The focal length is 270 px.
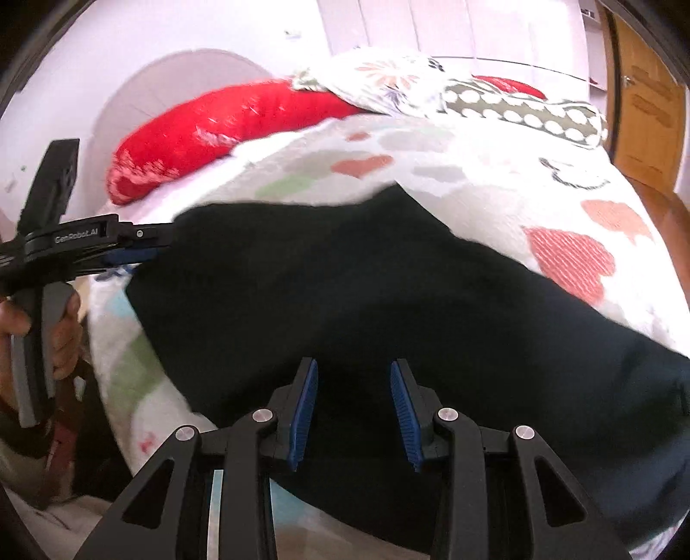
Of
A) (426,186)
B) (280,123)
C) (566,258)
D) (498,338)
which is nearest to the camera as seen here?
(498,338)

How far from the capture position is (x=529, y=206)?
210 mm

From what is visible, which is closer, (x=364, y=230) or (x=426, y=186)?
(x=364, y=230)

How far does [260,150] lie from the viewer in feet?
1.967

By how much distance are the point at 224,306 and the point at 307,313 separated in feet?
0.228

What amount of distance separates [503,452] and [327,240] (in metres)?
0.180

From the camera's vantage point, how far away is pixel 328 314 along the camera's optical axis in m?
0.157

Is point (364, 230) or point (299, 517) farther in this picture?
point (364, 230)

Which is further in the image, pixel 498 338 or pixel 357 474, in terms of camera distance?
pixel 498 338

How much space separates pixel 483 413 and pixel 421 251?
4.44 inches

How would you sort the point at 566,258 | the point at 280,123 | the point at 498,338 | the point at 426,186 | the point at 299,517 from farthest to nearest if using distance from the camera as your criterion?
the point at 280,123 → the point at 426,186 → the point at 566,258 → the point at 498,338 → the point at 299,517

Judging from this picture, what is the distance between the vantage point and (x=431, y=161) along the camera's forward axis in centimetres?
32.5

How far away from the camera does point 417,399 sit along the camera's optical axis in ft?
0.277

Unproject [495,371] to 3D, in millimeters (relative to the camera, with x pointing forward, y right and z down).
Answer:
(114, 71, 37)

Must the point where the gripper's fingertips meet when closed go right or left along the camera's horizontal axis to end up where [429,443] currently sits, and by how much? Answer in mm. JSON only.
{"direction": "right", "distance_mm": 22}

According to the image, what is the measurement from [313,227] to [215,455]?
0.626 feet

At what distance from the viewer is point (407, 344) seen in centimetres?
13.5

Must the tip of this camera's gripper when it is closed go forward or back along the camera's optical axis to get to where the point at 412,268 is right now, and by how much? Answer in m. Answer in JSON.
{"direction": "forward", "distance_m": 0.039}

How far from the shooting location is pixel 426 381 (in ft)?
0.398

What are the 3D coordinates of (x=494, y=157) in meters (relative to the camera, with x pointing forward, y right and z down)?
(0.308, 0.209, -0.203)

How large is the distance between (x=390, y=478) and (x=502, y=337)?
0.296ft

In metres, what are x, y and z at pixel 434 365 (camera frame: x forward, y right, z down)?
(0.125, 0.041, 0.034)

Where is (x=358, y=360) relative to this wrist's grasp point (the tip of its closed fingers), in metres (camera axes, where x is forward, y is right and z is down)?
(0.005, 0.002, -0.004)

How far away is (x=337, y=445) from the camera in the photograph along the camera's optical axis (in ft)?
0.365

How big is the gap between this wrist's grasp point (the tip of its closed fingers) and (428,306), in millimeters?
55

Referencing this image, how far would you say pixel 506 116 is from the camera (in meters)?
0.422

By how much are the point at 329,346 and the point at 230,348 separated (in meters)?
0.067
